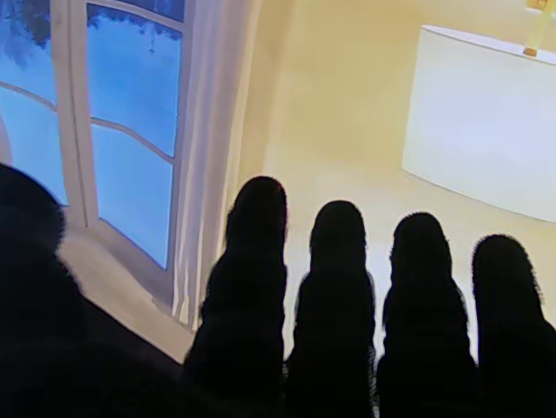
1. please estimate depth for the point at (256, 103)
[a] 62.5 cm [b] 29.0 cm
a
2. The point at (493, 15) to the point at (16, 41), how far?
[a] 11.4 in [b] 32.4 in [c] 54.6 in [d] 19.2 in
b
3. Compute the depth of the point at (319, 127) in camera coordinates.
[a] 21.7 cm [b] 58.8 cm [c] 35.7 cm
b
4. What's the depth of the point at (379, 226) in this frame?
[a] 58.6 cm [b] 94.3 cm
a
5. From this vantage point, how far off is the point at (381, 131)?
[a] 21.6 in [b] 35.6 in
a
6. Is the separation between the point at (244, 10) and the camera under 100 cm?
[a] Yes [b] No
a
